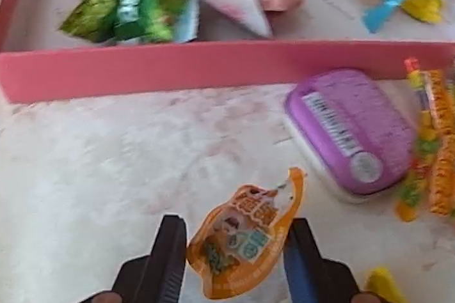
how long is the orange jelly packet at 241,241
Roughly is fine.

around 4 cm

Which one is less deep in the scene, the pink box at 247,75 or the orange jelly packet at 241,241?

It looks like the orange jelly packet is nearer.

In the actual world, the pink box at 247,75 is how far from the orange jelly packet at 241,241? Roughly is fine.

Just about 9 cm.

